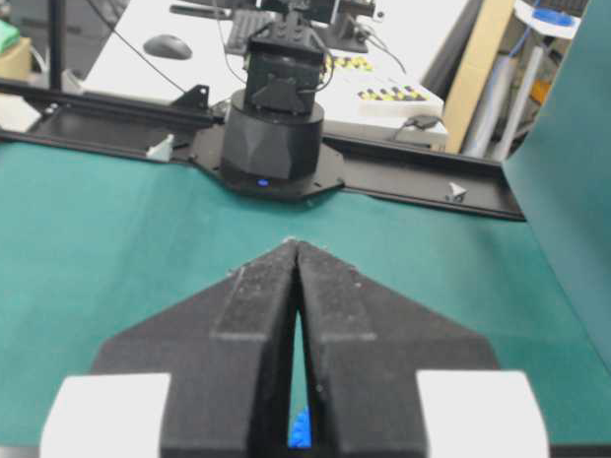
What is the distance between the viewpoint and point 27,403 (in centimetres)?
45.1

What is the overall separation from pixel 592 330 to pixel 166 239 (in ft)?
1.41

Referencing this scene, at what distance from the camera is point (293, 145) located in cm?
73.9

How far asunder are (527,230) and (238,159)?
0.38 meters

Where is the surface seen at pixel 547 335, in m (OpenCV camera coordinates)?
(0.239, 0.105, 0.633)

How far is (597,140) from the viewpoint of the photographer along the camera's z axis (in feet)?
2.05

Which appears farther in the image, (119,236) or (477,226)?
(477,226)

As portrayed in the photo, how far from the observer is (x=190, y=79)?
106.1 cm

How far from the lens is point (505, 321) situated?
64.0 centimetres

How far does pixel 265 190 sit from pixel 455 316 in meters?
0.26

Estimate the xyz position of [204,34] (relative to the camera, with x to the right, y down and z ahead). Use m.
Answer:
(-0.202, -0.388, 1.281)

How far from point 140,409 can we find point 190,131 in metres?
0.84

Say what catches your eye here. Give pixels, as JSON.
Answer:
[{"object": "blue gear", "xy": [301, 427]}]

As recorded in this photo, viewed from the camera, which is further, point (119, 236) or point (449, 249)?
point (449, 249)

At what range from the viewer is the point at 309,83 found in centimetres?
69.6

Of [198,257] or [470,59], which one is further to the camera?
[470,59]

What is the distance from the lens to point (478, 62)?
232.4 centimetres

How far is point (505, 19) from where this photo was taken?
7.406ft
